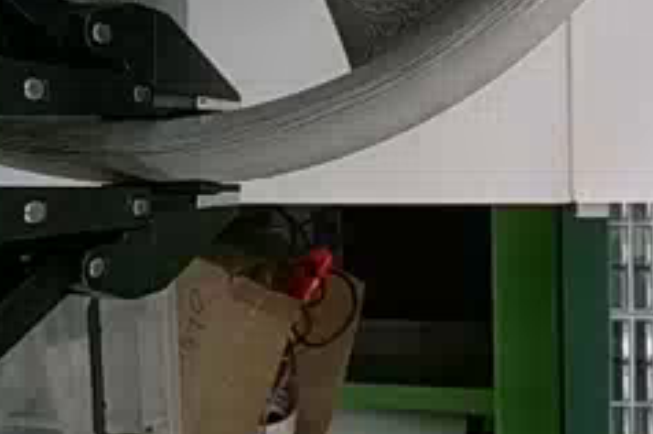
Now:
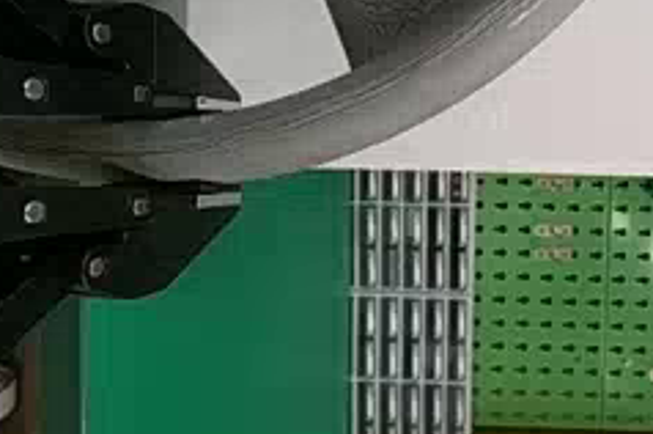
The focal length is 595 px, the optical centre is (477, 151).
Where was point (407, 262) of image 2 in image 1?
[638, 282]
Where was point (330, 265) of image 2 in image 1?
hidden
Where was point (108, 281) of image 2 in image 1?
on the gripper
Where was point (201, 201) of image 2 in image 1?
on the gripper
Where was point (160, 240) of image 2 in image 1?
on the gripper
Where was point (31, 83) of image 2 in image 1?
on the gripper
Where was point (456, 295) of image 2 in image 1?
out of view
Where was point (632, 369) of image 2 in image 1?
out of view
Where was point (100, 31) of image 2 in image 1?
on the gripper
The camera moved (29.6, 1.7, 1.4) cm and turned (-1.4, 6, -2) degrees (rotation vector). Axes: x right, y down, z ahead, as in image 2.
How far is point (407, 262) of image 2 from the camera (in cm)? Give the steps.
In image 1: (638, 282)
Lens distortion: small
With the camera's turn undone = (638, 282) rotated by (1.4, -6, 2) degrees = (568, 268)
Shift in x = 568 - 407 = 161 px
Pixels from centre = 568 - 477 = 91 px
Depth = (focal length * move right - pixels from centre * move ahead) / shift = (595 * 29.6 - 91 * 1.4) / 161 = (17612 - 127.4) / 161 = 17484.6 / 161 = 108.6 cm
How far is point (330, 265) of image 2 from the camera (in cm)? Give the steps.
In image 1: hidden, so can't triangulate
Depth ~ 96.1 cm
